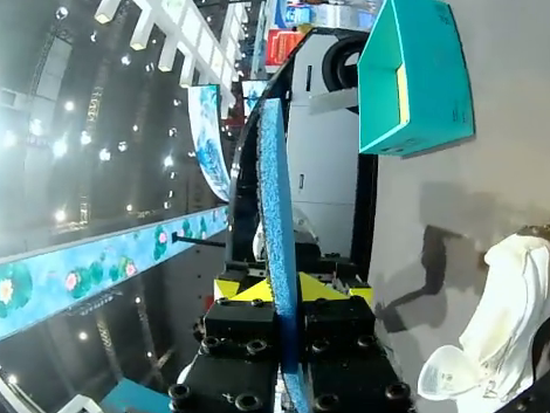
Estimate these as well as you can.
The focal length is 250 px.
Question: If you measured straight from point (220, 117) to point (199, 78) with a ruler, what would you get? Reply in plain English.
Answer: Point (220, 117) and point (199, 78) are 5.4ft apart.

Question: Using depth, how far is point (117, 208) from point (226, 40)? Reply in plain English.
Answer: The estimated distance from point (226, 40) to point (117, 208) is 20.3ft.

Question: So how far away from us is point (220, 117) in this picture? Reply in plain English.
Answer: From where the picture was taken, point (220, 117) is about 22.7ft away.

Question: dist point (234, 40) to point (224, 52)? Reply in plain English.
Answer: Going straight from point (234, 40) to point (224, 52) covers 2.0ft.

Question: Looking at this photo, what's the depth of point (117, 208)? Reply in plain English.
Answer: Looking through the camera, point (117, 208) is about 17.3ft away.

